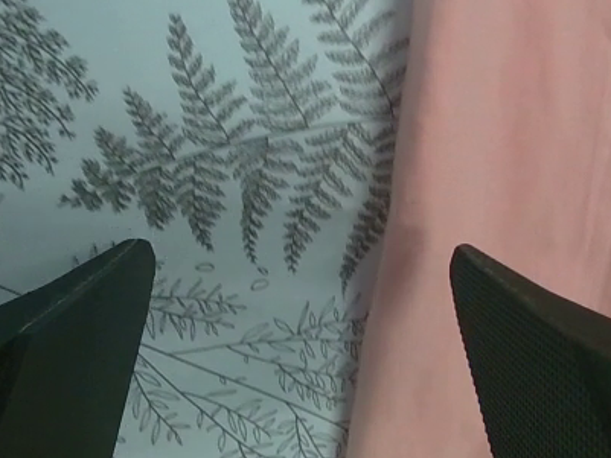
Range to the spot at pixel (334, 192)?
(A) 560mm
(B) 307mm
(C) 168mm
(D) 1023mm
(C)

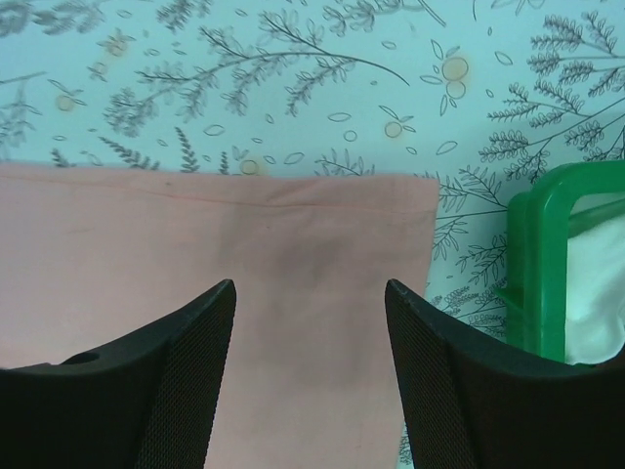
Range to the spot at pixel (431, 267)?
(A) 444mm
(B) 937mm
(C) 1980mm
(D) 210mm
(D)

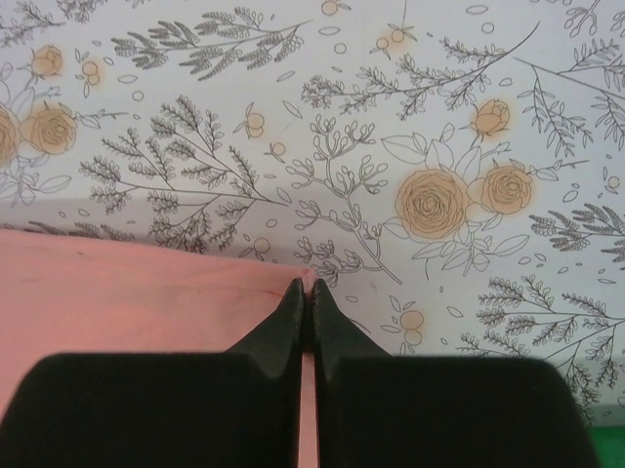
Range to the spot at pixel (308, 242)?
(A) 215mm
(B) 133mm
(A)

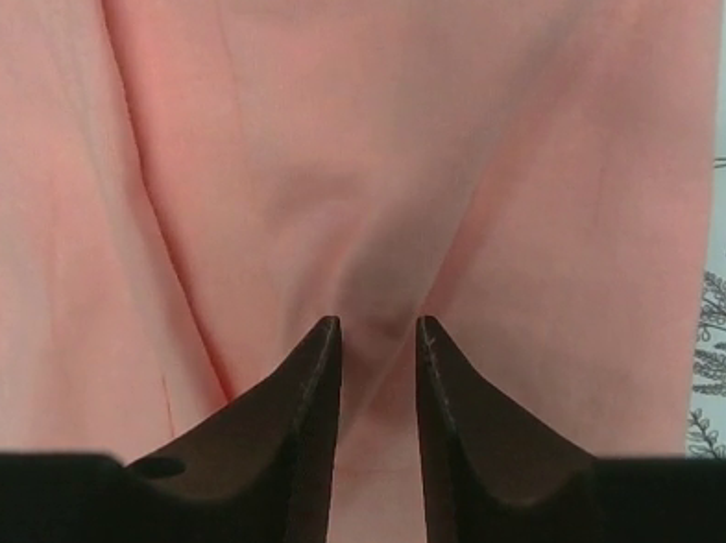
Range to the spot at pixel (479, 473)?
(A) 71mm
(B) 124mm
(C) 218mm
(A)

